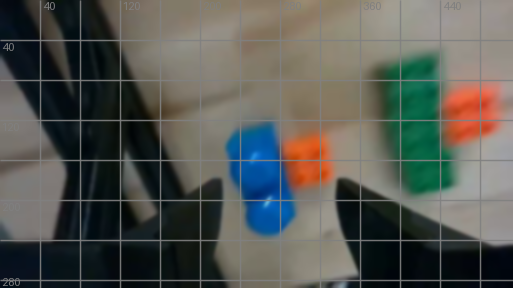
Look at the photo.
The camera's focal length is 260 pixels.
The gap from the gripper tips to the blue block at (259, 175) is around 4.5 cm.
